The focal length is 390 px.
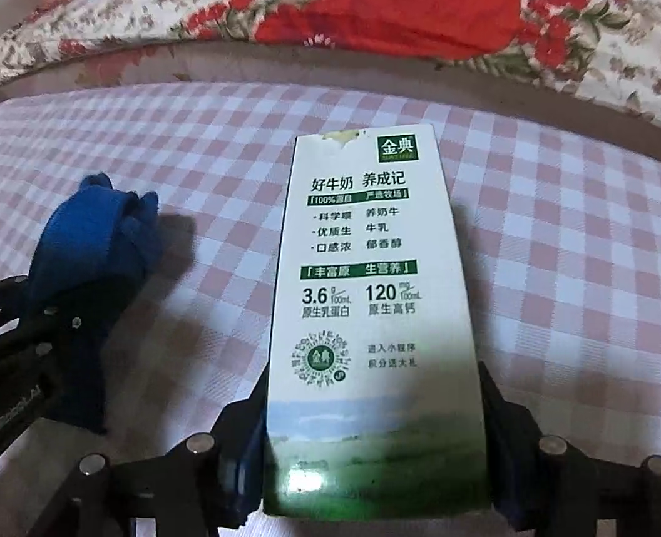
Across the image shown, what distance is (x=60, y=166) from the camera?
0.274m

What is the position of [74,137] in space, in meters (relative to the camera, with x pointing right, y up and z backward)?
(-0.253, 0.125, -0.296)

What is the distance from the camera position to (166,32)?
0.929ft

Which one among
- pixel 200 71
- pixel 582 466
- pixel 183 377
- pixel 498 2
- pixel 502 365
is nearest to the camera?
pixel 582 466

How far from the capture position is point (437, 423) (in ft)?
0.260

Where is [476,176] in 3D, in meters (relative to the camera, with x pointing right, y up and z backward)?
(0.076, 0.049, -0.189)

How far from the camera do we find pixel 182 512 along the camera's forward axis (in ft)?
0.178

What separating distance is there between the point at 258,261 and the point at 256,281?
0.011m

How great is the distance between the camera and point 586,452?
10.9 cm

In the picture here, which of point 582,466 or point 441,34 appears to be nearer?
point 582,466

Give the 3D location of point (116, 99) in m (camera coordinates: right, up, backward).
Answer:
(-0.220, 0.166, -0.315)

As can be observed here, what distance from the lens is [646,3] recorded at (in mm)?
157

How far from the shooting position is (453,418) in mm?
79

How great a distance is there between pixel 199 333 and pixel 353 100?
0.174 metres

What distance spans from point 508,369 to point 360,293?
7.7 centimetres

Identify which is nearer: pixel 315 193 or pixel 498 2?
pixel 315 193

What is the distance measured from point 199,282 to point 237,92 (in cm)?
16.7

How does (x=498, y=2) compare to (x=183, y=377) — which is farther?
(x=498, y=2)

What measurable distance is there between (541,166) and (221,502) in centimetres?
21.3

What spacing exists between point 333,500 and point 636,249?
182 mm

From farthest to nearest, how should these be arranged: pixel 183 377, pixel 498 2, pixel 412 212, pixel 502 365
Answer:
pixel 498 2 > pixel 183 377 > pixel 502 365 > pixel 412 212

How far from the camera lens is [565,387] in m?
0.125

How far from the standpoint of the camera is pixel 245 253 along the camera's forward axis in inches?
7.32
